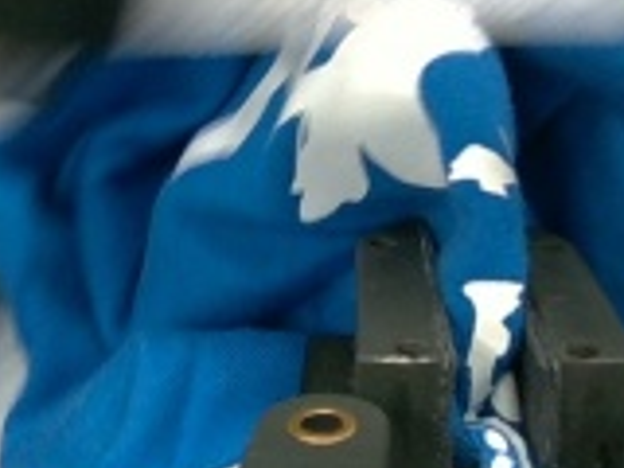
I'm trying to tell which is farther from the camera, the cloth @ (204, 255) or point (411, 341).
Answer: The farther one is the cloth @ (204, 255).
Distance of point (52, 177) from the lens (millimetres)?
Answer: Somewhere near 152 mm.
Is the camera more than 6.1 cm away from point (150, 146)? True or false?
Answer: True.
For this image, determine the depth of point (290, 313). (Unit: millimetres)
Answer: The depth is 119 mm.
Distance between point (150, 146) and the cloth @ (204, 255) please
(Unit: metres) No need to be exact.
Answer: It comes to 0.03 m.
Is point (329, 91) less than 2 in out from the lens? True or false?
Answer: False.
